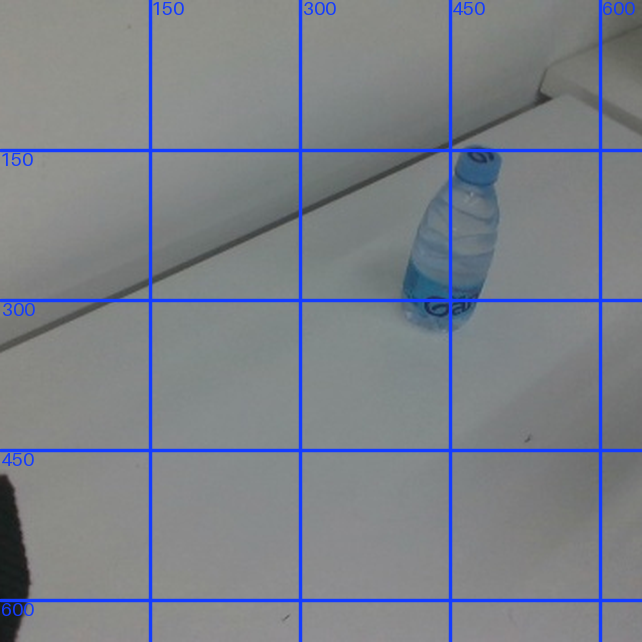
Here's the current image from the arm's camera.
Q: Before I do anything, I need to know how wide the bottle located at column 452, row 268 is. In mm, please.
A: 61 mm
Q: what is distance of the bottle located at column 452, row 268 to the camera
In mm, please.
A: 633 mm
